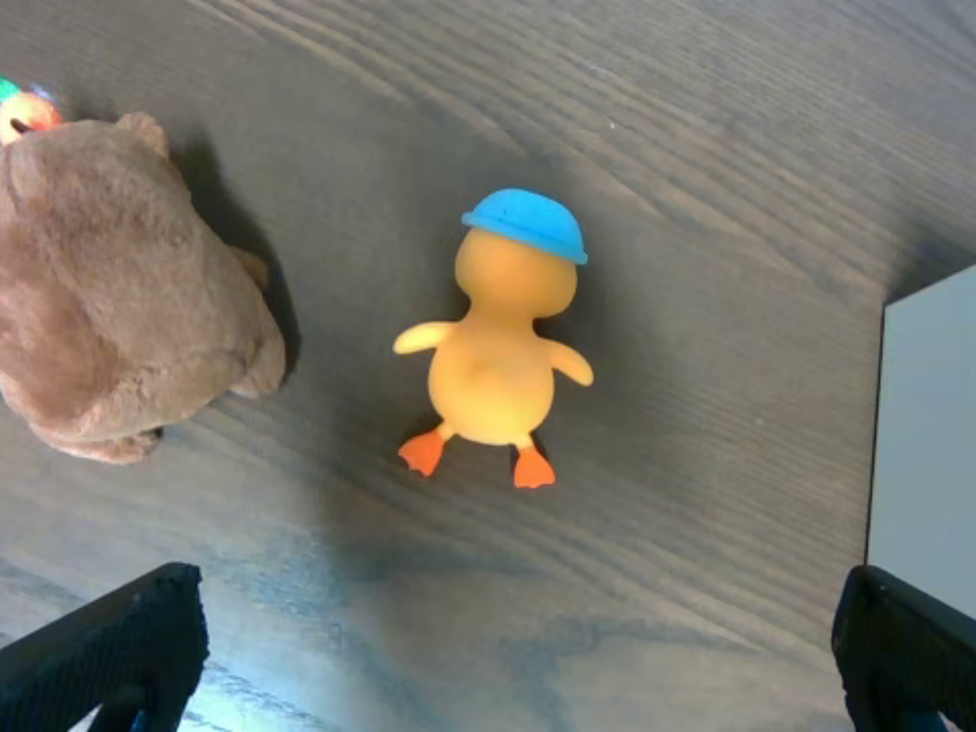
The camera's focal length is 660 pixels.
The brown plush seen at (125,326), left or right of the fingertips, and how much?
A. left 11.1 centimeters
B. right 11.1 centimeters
A
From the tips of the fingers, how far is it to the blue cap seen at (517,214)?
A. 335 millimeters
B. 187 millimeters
B
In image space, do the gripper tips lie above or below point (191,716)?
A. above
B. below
A
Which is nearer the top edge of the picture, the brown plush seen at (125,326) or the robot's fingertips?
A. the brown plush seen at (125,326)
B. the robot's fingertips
A
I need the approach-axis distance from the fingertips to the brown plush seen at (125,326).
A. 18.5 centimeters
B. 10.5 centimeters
B
